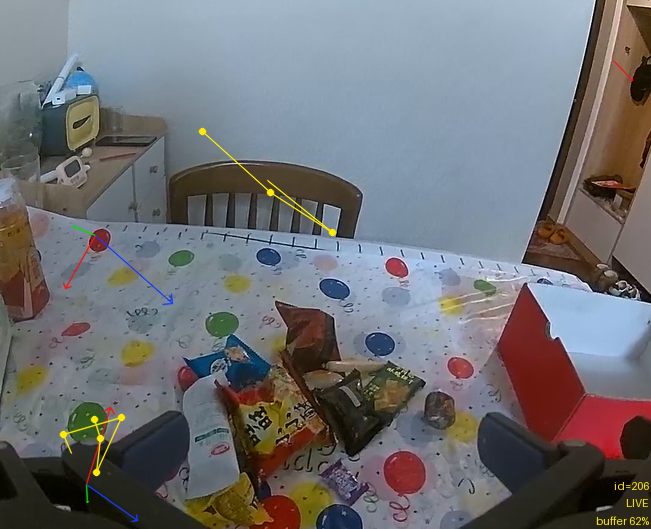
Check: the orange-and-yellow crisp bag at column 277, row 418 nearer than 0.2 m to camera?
no

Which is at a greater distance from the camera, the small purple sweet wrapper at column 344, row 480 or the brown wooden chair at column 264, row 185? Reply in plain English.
The brown wooden chair lies farther out.

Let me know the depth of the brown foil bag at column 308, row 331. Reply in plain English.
Close to 0.478 m.

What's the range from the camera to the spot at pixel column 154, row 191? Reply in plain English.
1.192 m or so.

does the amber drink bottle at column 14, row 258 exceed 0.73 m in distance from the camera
no

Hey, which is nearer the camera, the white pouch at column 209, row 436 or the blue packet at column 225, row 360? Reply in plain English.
The white pouch is the nearer one.

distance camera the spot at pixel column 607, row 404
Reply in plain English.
It's roughly 0.357 m from the lens.

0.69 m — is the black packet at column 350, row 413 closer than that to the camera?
yes

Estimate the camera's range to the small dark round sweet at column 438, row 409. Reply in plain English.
Approximately 0.437 m.

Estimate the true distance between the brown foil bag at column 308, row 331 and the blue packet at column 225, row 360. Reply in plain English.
They're about 0.095 m apart.

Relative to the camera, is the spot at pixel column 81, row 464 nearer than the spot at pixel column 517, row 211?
yes

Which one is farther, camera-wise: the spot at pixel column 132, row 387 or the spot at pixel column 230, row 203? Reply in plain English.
The spot at pixel column 230, row 203, I'd say.

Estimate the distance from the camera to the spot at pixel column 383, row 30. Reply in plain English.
The camera is 1.148 m from the spot at pixel column 383, row 30.

